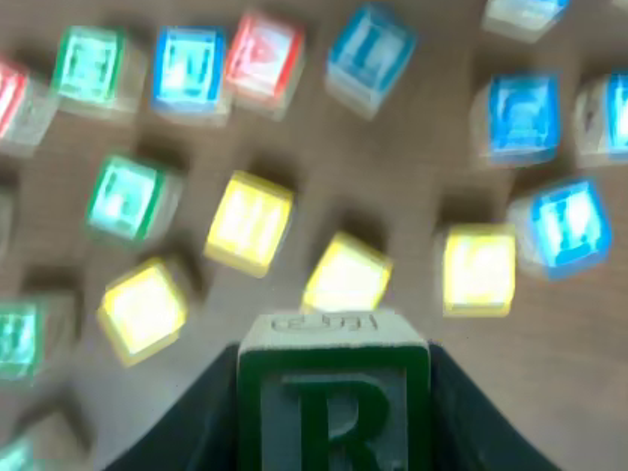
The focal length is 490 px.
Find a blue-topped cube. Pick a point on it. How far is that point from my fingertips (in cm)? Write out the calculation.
Where the fingertips would meet: pixel (320, 373), depth ~ 9.5 cm
Blue-topped cube: pixel (568, 217), depth ~ 21.6 cm
Ahead = object depth - fingertip depth = 21.6 - 9.5 = 12.1 cm
Right of the fingertips ~ 10.8 cm
Down from the fingertips ~ -2.6 cm
Distance = sqrt(ahead**2 + right**2 + down**2) = sqrt(12.1**2 + 10.8**2 + (-2.6)**2) = 16.4 cm
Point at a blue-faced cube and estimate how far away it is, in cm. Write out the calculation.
Position in the image: (190, 100)
Edge pixels: (154, 75), (222, 75)
Size in pixels = 222 - 154 = 68 px
Physical size ~ 3.1 cm
Distance = focal length * physical size / size in pixels = 490 * 3.1 / 68 = 22.3 cm
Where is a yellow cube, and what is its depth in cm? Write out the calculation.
Position in the image: (250, 223)
Edge pixels: (217, 210), (282, 237)
Size in pixels = sqrt((282 - 217)**2 + (237 - 210)**2) = 70 px
Physical size ~ 3.2 cm
Distance = focal length * physical size / size in pixels = 490 * 3.2 / 70 = 22.4 cm
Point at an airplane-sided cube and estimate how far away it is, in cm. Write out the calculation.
Position in the image: (333, 366)
Edge pixels: (237, 390), (428, 390)
Size in pixels = 428 - 237 = 191 px
Physical size ~ 3.0 cm
Distance = focal length * physical size / size in pixels = 490 * 3.0 / 191 = 7.7 cm
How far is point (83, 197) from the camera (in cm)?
25.1
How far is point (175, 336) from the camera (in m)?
0.247
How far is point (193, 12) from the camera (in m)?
0.253
